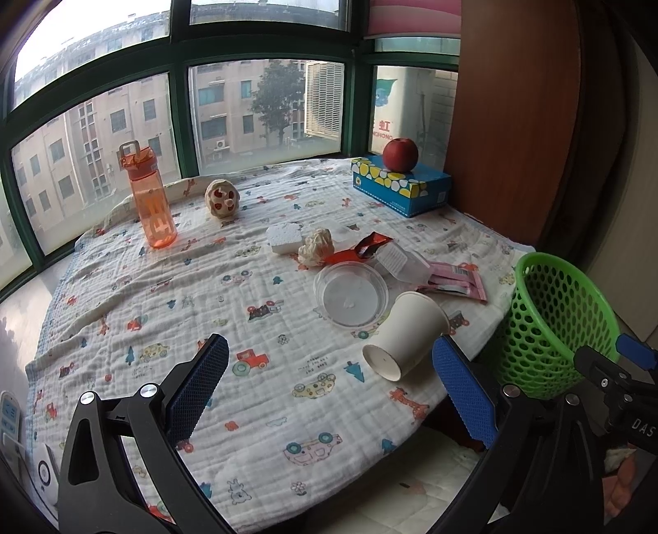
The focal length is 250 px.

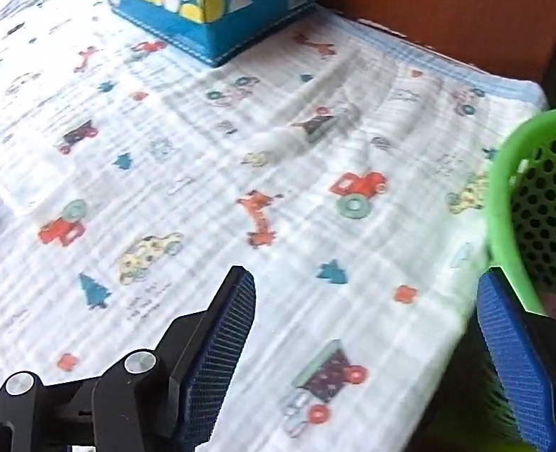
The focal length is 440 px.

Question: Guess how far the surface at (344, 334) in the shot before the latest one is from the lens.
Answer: 0.310 m

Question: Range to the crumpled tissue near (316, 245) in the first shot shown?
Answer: 0.382 m

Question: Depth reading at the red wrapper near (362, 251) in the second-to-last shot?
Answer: 0.361 m

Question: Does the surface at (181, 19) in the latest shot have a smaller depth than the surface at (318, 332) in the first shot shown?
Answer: No

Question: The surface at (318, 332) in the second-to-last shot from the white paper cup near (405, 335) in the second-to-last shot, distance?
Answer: 0.117 m

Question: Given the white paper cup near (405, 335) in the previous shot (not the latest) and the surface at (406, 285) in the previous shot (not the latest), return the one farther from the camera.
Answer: The surface at (406, 285) in the previous shot (not the latest)

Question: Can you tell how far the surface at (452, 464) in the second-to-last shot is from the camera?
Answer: 0.235 m

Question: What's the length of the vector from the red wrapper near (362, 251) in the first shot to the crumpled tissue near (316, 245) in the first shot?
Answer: 0.071 m

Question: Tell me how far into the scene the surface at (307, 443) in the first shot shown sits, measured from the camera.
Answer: 0.198 m

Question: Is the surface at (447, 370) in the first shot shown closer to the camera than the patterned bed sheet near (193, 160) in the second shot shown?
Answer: Yes

